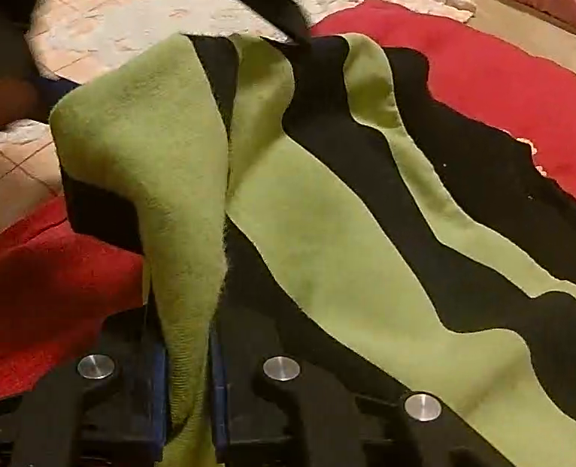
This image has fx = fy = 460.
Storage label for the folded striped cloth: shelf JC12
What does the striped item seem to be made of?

Soft fabric

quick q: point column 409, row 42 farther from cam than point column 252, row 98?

Yes.

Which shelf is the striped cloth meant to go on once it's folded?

Shelf JC12

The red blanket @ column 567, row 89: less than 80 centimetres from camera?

Yes.

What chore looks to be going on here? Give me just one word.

Folding

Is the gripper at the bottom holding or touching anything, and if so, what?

Green and black striped cloth

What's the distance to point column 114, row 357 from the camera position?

8.3 centimetres.

